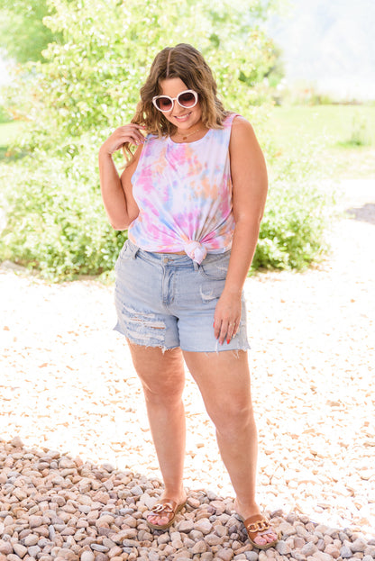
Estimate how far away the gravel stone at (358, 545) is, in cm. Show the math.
Edges: (350, 546), (366, 546)
Actual size ≈ 5.6 cm
Size in the image = 366 − 350 = 16 px
Focal length ≈ 610 px
Distance = focal length × actual size ÷ size in the image = 610 × 5.6 ÷ 16 = 213.5 cm
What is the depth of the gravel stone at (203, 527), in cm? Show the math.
Edges: (194, 526), (212, 526)
Actual size ≈ 6.6 cm
Size in the image = 212 − 194 = 18 px
Distance = focal length × actual size ÷ size in the image = 610 × 6.6 ÷ 18 = 223.7 cm
